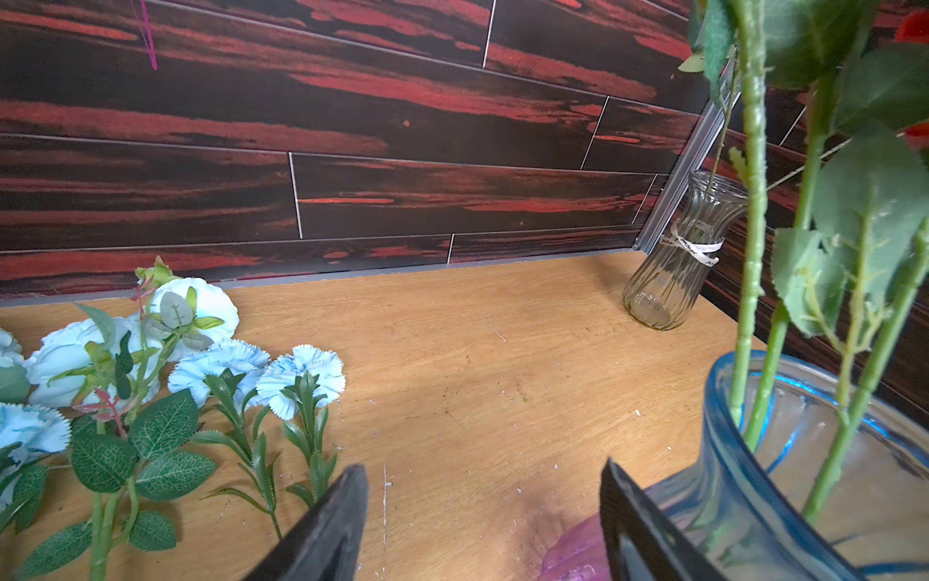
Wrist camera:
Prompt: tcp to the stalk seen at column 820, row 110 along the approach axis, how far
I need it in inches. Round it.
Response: 3 inches

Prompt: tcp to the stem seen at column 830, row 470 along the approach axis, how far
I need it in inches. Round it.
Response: 1 inch

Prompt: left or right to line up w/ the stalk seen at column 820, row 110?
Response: Right

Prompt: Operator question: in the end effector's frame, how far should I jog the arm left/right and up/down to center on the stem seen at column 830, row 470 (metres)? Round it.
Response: Right by 0.15 metres, down by 0.04 metres

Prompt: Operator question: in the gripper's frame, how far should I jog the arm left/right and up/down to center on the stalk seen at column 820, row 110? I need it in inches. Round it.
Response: Right by 5 inches, up by 4 inches

